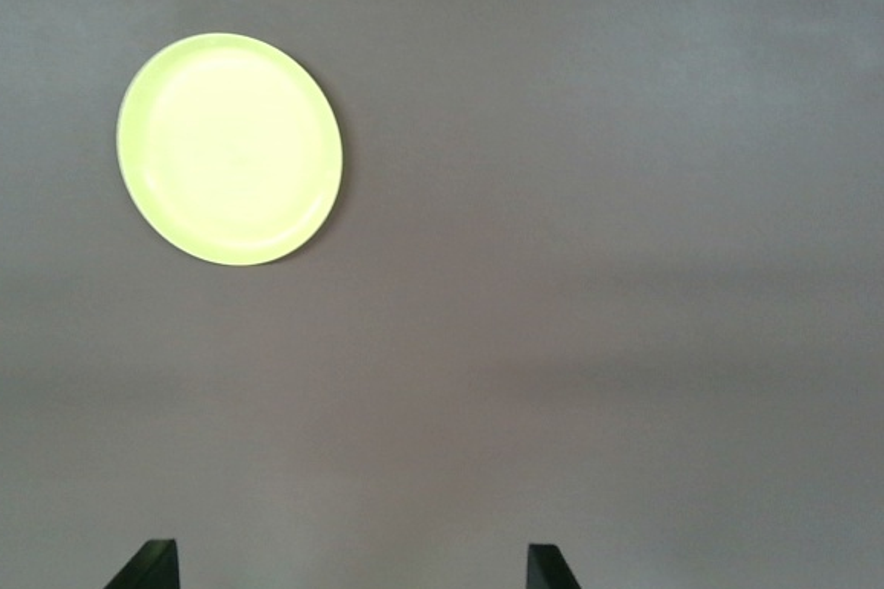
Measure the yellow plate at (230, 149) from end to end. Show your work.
Real size ~ 18.7 cm
Edges: (228, 34), (228, 265)
Size in pixels = 265 - 34 = 231 px
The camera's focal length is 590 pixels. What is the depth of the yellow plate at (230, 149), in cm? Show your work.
Distance from the camera = focal length * real size / size in pixels = 590 * 18.7 / 231 = 47.8 cm
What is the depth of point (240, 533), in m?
0.638
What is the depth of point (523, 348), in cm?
56.9
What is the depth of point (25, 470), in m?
0.610
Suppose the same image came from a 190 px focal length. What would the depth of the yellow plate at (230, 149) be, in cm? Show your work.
Distance from the camera = focal length * real size / size in pixels = 190 * 18.7 / 231 = 15.4 cm
